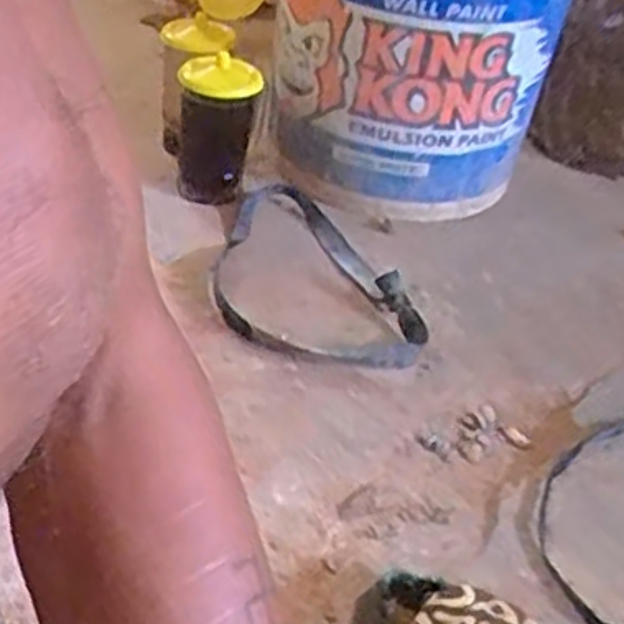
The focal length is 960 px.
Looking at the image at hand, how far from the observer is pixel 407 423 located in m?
0.738

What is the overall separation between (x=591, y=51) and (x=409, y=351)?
55.2 centimetres

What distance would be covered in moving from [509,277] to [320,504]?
14.77 inches

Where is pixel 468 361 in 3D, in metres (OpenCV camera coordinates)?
(0.130, 0.041, 0.823)

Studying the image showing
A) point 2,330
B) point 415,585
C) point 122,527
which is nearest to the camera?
point 2,330

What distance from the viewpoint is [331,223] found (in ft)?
3.109

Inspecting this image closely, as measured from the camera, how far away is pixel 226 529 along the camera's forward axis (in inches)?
12.77

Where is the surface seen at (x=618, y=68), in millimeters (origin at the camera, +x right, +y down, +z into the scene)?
(343, -275, 1113)

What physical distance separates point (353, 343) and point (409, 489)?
186 mm

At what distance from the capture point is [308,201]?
964 mm

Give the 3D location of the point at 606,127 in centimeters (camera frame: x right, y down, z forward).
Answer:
(33.4, -21.1, 112.5)

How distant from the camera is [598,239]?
1.084 m

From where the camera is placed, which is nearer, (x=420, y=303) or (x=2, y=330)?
(x=2, y=330)

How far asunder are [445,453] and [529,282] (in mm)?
261

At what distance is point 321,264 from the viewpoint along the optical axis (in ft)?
3.032

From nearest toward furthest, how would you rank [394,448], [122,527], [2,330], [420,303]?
[2,330]
[122,527]
[394,448]
[420,303]

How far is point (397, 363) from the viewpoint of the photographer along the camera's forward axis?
0.787 metres

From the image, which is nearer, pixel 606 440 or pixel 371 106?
pixel 606 440

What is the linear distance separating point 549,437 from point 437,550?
16.7cm

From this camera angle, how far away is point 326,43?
3.028 ft

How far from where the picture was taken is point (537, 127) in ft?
4.024

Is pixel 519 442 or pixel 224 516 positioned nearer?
pixel 224 516

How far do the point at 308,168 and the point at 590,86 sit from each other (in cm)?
37.5
